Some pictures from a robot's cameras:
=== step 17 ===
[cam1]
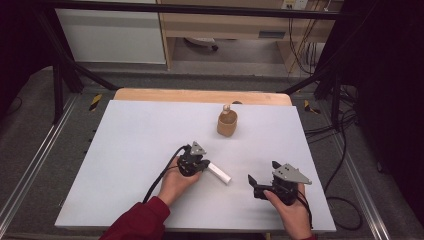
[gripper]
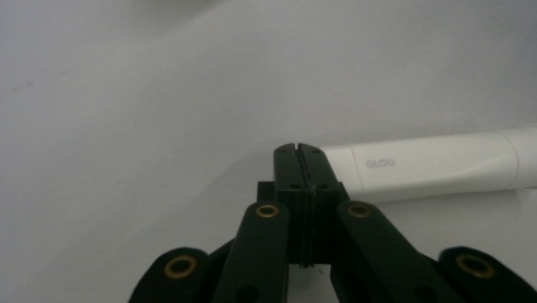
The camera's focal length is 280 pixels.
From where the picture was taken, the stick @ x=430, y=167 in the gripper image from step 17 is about 10 cm away.
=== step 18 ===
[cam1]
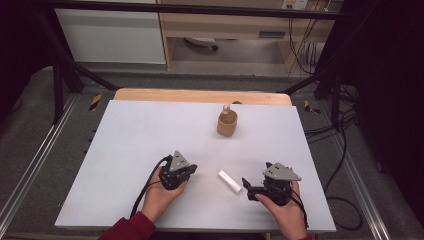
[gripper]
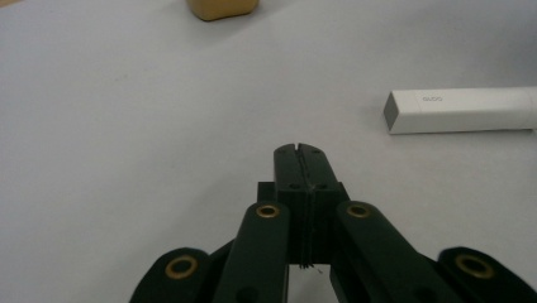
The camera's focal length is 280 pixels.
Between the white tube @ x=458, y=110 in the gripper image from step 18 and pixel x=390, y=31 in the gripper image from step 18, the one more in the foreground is the white tube @ x=458, y=110 in the gripper image from step 18.
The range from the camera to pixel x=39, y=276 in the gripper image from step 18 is 12 cm.
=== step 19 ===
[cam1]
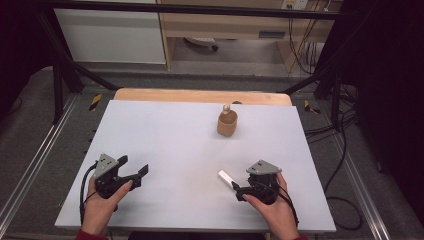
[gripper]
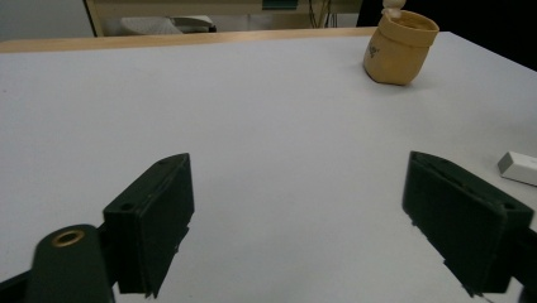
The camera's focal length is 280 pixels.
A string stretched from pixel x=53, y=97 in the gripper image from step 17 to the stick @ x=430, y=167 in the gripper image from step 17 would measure 16 cm.
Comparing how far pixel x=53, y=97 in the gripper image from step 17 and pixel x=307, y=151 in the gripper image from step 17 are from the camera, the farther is pixel x=53, y=97 in the gripper image from step 17.
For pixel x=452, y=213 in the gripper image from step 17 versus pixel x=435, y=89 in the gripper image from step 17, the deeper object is pixel x=435, y=89 in the gripper image from step 17.
